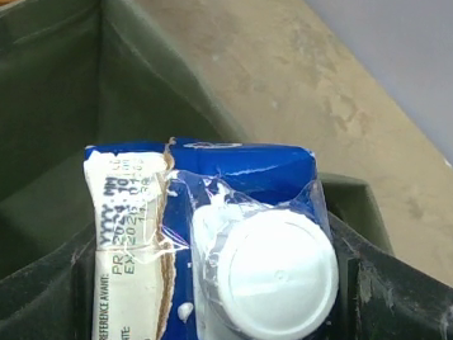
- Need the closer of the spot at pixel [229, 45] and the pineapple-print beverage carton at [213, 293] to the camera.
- the pineapple-print beverage carton at [213, 293]
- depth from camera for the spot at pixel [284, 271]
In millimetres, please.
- 103mm
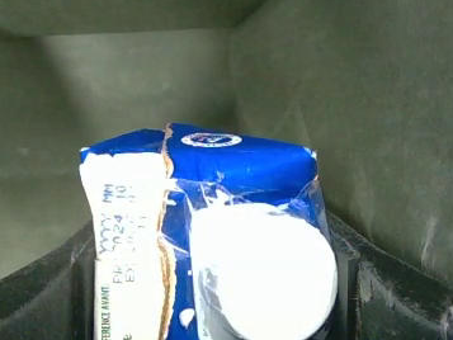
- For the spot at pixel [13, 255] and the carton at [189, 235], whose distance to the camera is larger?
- the spot at pixel [13, 255]
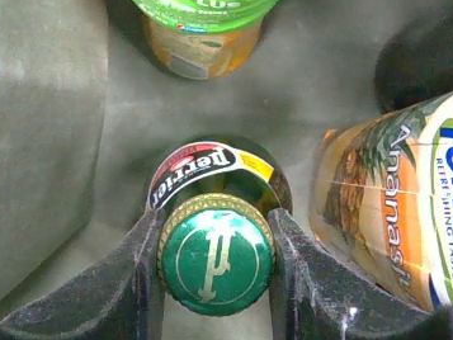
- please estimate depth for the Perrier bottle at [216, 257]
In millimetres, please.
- 111mm
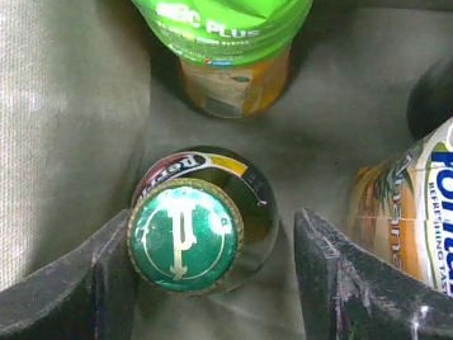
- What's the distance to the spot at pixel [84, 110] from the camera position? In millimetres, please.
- 175mm
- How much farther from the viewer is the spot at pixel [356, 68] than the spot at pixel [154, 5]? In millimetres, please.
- 158mm
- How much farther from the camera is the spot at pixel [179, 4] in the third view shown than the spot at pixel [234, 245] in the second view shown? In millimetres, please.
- 38mm
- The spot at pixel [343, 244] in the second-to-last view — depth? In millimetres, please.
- 210mm
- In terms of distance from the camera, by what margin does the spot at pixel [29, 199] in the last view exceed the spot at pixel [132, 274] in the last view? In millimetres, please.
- 21mm
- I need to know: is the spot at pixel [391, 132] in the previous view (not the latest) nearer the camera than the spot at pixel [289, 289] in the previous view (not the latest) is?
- nope
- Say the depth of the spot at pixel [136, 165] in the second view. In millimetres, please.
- 112mm
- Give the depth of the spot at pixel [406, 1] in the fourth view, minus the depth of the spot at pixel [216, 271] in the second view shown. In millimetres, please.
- 184mm
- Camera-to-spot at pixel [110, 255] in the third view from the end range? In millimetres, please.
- 106mm
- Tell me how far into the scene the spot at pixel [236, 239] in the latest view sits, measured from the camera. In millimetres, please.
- 120mm
